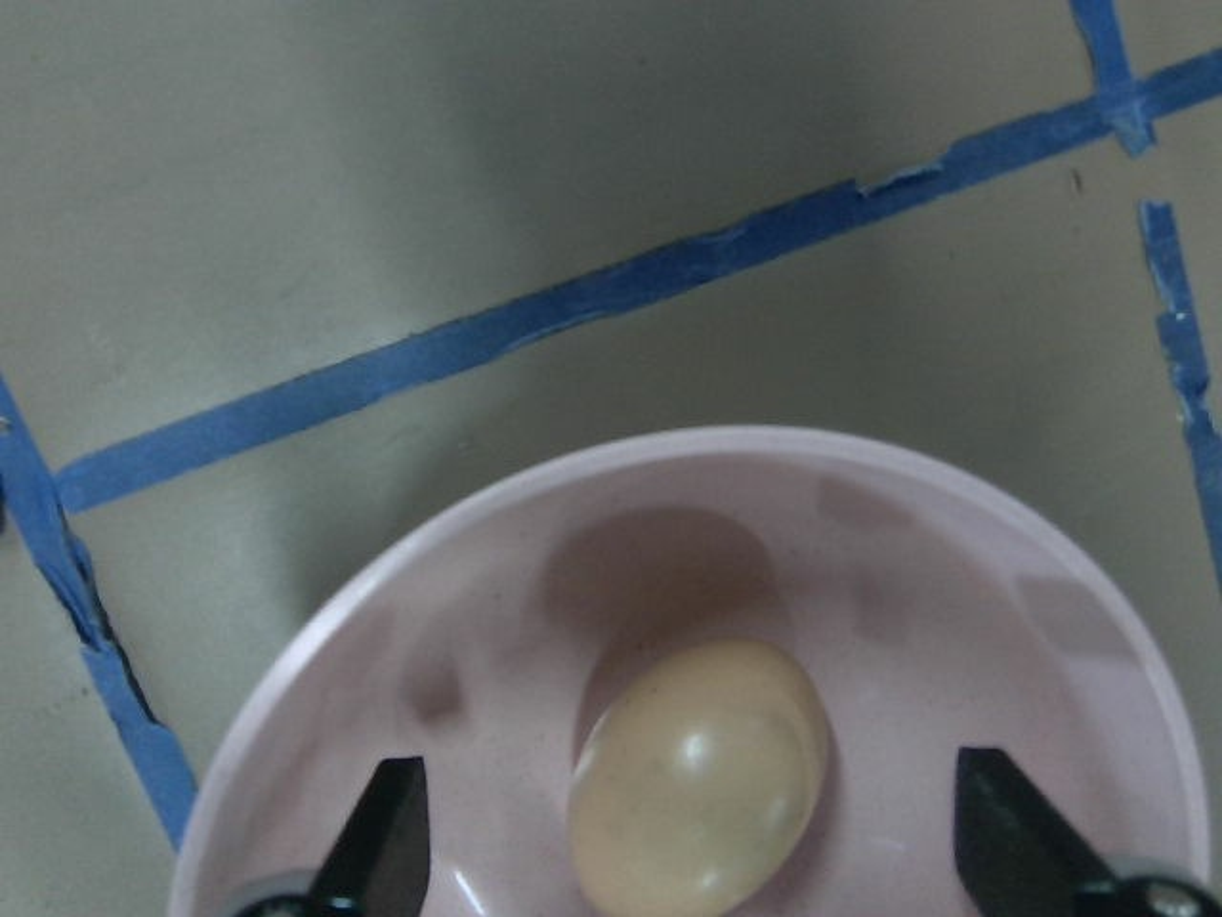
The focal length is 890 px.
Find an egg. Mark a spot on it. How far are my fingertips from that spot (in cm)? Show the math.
Where the fingertips would meet: pixel (684, 779), depth ~ 16.0 cm
Egg: pixel (697, 778), depth ~ 15.9 cm
Forward = object depth - fingertip depth = 15.9 - 16.0 = -0.1 cm
Right of the fingertips ~ 0.2 cm
Down from the fingertips ~ -0.1 cm
Straight-line distance = sqrt(forward**2 + right**2 + down**2) = sqrt((-0.1)**2 + 0.2**2 + (-0.1)**2) = 0.2 cm
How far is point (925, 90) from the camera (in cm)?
18.3
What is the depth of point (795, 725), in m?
0.166
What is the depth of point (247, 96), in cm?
16.5
